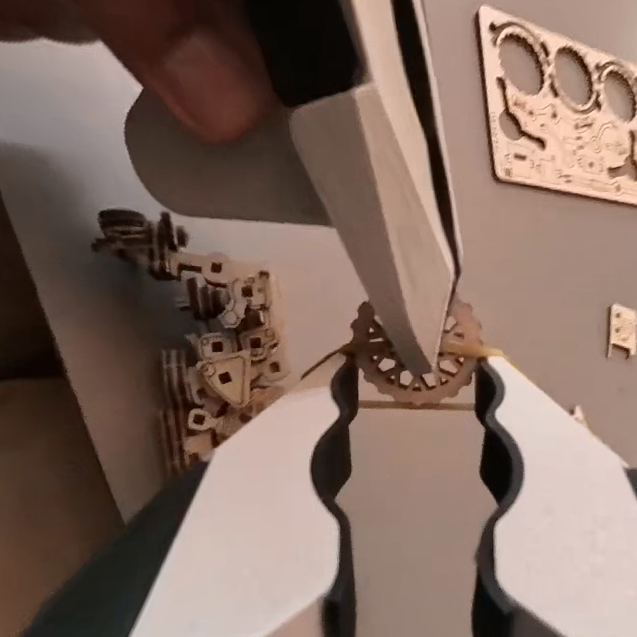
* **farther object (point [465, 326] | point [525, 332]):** point [525, 332]
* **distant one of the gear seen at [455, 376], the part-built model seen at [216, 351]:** the part-built model
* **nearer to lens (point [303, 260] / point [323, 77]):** point [323, 77]
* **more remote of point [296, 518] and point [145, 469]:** point [145, 469]
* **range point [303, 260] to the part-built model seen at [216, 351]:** 0.062 m
